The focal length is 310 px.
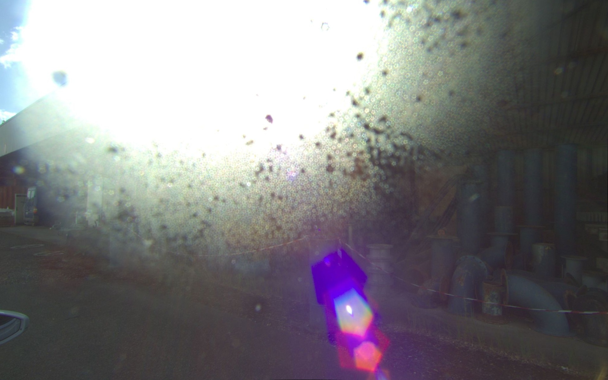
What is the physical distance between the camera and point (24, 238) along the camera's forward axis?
12.1m

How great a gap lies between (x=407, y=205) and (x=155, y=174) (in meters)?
13.4

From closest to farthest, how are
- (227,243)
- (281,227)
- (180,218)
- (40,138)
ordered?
(227,243) → (281,227) → (180,218) → (40,138)

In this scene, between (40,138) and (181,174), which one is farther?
(40,138)

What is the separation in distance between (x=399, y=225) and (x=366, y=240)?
5227 mm

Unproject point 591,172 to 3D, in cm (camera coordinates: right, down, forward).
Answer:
(1224, -96, 1325)

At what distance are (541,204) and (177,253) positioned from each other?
8004 mm

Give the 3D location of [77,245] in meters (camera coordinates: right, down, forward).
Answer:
(-5.58, 1.16, 7.63)

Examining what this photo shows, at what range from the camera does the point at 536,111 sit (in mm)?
10813

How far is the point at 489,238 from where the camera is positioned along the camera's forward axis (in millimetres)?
6443

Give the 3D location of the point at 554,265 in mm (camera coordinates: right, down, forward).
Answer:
(4090, 1090, 5079)

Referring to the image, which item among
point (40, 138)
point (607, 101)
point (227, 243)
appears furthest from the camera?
point (40, 138)

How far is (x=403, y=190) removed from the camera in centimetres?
1836

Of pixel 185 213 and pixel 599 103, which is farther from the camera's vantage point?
pixel 599 103

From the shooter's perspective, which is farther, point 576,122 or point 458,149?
point 458,149

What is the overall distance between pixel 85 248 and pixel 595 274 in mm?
11782

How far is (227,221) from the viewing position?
6.33 metres

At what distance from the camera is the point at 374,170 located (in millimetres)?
19496

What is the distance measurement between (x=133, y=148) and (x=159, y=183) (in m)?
2.55

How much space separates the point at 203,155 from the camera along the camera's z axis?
21.6 metres

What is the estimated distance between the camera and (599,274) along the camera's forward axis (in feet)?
22.2

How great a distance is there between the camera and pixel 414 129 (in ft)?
44.6

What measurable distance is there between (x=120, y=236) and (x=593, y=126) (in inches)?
616
